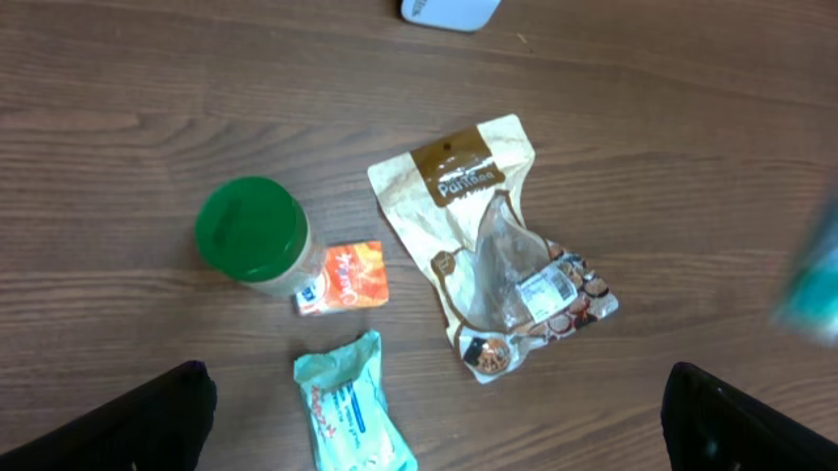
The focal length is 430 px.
vertical TCP jog to the teal wrapper at (359, 444) in wrist frame: 22.2 centimetres down.
sideways offset of the orange packet from fingertips: 5.6 centimetres to the left.
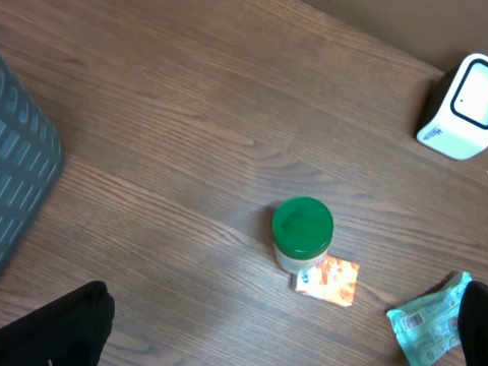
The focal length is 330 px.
vertical TCP jog to the teal wrapper in wrist frame: 28.3 centimetres down.
sideways offset of the green-lidded jar from fingertips: 3.4 centimetres to the right.
